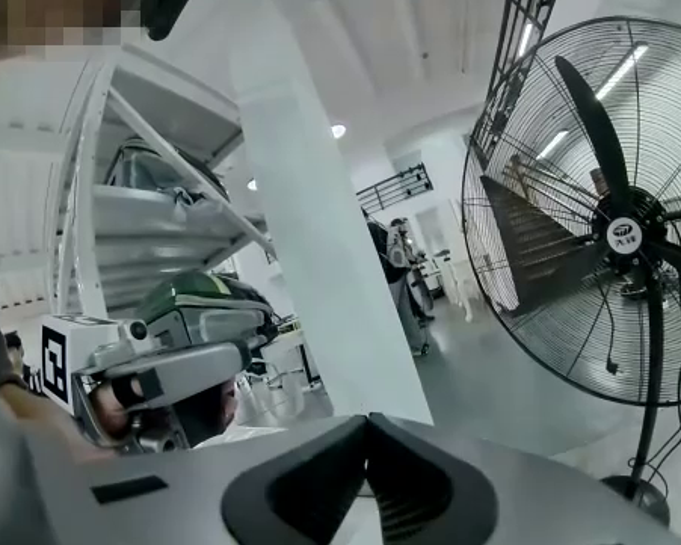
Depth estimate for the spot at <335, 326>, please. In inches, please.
The spot at <335, 326> sits about 23.7 in away.

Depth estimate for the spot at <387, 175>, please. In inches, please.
The spot at <387, 175> sits about 224.9 in away.

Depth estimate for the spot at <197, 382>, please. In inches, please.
The spot at <197, 382> sits about 5.0 in away.

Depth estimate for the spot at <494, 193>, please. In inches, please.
The spot at <494, 193> sits about 18.5 in away.

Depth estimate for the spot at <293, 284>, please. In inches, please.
The spot at <293, 284> sits about 24.5 in away.

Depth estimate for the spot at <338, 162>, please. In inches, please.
The spot at <338, 162> sits about 26.7 in away.

